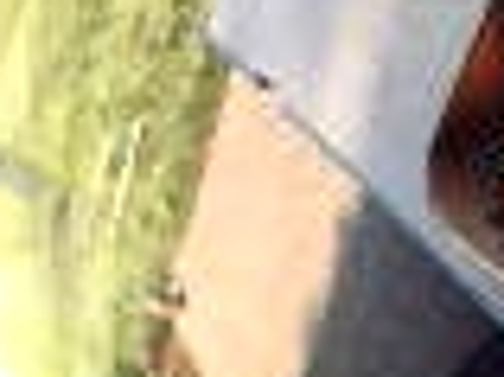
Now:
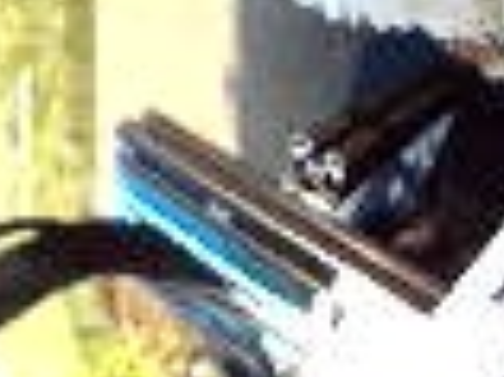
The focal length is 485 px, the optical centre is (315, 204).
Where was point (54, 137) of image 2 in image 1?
[151, 190]
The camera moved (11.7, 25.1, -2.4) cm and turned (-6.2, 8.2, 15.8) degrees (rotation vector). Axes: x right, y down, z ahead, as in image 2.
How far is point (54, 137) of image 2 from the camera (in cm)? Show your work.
In image 1: (151, 190)
Lens distortion: too large to triangulate
Depth ≈ 190.1 cm
